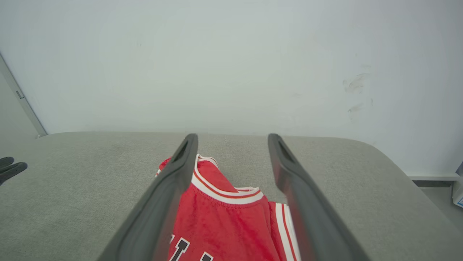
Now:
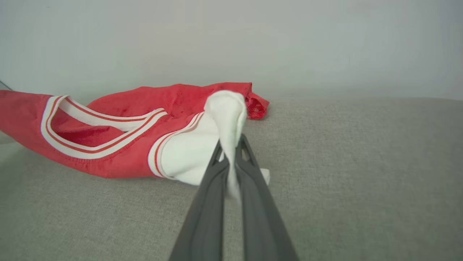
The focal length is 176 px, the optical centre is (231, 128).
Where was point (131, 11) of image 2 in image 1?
[190, 82]
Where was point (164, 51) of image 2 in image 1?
[201, 104]
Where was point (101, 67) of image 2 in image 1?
[156, 111]
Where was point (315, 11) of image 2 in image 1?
[287, 91]
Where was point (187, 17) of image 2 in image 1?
[220, 89]
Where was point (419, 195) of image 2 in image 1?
[333, 164]
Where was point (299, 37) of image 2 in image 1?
[279, 103]
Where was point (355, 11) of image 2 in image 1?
[307, 92]
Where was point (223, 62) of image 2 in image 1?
[236, 114]
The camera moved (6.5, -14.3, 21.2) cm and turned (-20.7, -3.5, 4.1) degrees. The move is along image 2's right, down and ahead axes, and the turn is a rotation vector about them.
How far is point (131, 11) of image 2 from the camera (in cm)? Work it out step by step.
In image 1: (190, 82)
Lens distortion: small
With the camera's turn undone = (190, 82) rotated by (20.7, 3.5, -4.1) degrees = (189, 8)
Disparity in x = 189 − 131 = 58 px
Pixels from centre = 189 − 231 = -42 px
Depth = (focal length × move right − pixels from centre × move ahead) ÷ disparity = (176 × 6.5 − (-42) × 21.2) ÷ 58 = (1144 − (-890.4)) ÷ 58 = 2034.4 ÷ 58 = 35.1 cm
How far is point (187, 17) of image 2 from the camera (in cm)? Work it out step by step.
In image 1: (220, 89)
Lens distortion: small
With the camera's turn undone = (220, 89) rotated by (20.7, 3.5, -4.1) degrees = (224, 14)
Disparity in x = 224 − 187 = 37 px
Pixels from centre = 224 − 231 = -7 px
Depth = (focal length × move right − pixels from centre × move ahead) ÷ disparity = (176 × 6.5 − (-7) × 21.2) ÷ 37 = (1144 − (-148.4)) ÷ 37 = 1292.4 ÷ 37 = 34.9 cm
